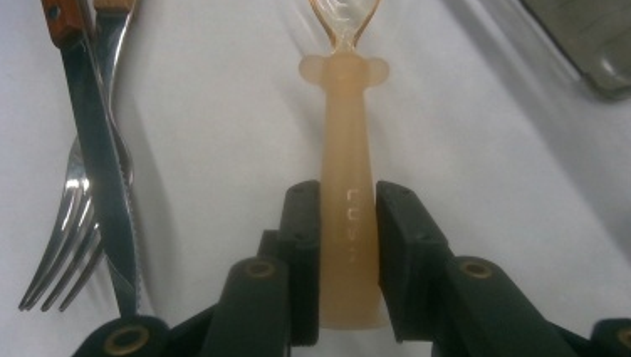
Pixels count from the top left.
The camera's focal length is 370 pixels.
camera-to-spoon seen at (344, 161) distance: 85 millimetres
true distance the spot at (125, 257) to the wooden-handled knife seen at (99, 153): 37 millimetres
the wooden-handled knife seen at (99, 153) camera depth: 122 millimetres
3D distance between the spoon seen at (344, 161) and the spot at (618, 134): 106 millimetres
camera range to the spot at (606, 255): 118 millimetres
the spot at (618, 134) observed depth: 126 millimetres
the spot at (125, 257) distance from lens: 113 millimetres
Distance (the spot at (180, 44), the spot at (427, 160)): 102 millimetres
